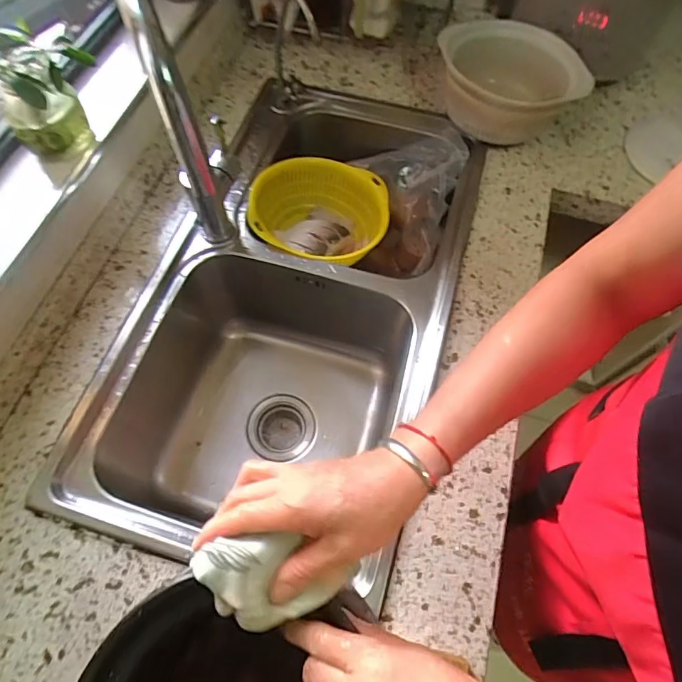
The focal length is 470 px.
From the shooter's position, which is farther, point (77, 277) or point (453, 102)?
point (453, 102)

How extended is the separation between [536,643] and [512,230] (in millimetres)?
535

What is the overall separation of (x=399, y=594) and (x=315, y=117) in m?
0.730

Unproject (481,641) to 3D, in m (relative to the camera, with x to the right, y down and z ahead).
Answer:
(0.140, 0.298, 0.466)

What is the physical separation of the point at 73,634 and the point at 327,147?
2.513 feet

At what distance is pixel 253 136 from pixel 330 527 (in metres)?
0.670

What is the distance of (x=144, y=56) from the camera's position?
0.339 m

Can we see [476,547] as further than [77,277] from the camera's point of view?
No

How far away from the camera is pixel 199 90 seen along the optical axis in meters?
0.766

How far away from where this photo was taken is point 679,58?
2.900 ft

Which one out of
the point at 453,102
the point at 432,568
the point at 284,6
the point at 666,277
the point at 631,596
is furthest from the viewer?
the point at 284,6

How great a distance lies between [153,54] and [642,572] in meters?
0.456

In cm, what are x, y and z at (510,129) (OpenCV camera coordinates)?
(26.1, -32.5, 72.0)

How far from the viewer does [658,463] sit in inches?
9.91

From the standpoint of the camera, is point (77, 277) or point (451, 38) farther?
point (451, 38)

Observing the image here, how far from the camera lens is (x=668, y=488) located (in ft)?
0.812

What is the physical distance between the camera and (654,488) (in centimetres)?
25.4

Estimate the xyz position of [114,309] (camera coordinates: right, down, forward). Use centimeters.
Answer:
(-29.7, -4.2, 61.7)

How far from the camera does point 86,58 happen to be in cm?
54.0

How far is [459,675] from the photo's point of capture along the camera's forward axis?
0.280m

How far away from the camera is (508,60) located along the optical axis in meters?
0.750

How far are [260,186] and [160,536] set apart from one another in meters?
0.530

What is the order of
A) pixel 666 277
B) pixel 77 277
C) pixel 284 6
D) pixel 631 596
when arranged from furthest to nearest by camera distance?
pixel 284 6
pixel 77 277
pixel 666 277
pixel 631 596
